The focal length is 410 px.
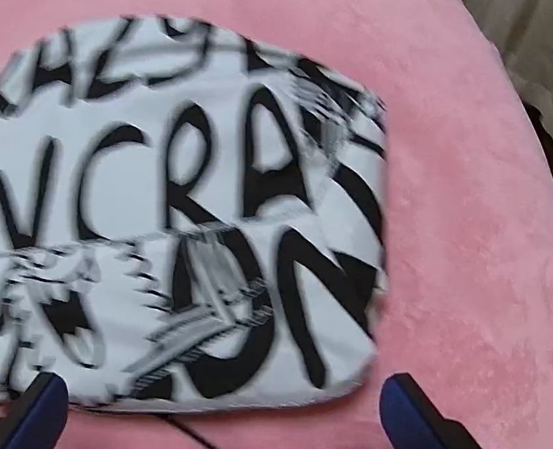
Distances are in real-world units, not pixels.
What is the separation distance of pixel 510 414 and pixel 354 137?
0.216 m

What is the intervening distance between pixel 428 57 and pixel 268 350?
12.01 inches

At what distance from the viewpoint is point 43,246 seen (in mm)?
217

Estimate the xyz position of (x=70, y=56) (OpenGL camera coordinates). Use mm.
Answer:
(-160, 139, -279)

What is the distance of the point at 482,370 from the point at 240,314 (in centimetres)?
17.1

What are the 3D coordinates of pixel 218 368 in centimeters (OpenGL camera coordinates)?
(-2.8, -7.2, -19.6)

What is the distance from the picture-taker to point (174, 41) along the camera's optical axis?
0.288 metres

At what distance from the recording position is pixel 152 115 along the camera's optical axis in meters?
0.264

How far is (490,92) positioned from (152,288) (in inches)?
13.22

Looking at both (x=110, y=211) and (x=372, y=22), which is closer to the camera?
(x=110, y=211)

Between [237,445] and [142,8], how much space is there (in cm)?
44.2

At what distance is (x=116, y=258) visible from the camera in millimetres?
218

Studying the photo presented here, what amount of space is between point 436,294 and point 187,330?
16.9 cm

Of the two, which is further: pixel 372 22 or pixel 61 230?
pixel 372 22

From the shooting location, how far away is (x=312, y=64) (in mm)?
295

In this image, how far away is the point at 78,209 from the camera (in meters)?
0.231

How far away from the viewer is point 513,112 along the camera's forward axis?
1.074 ft

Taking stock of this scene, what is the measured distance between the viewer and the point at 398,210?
291 millimetres

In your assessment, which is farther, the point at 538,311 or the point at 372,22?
the point at 372,22

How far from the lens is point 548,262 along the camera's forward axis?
270mm

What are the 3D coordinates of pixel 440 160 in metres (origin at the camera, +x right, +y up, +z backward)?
(0.131, 0.052, -0.305)
